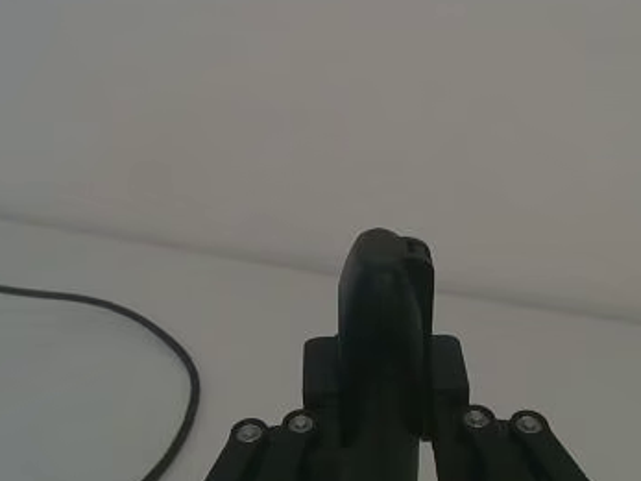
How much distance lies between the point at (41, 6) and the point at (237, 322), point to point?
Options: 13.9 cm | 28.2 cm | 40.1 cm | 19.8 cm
28.2 cm

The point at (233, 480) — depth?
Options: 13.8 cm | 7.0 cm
13.8 cm

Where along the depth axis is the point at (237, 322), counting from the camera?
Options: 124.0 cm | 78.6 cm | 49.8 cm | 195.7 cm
49.8 cm

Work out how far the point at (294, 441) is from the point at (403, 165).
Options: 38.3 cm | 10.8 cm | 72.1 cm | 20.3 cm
38.3 cm

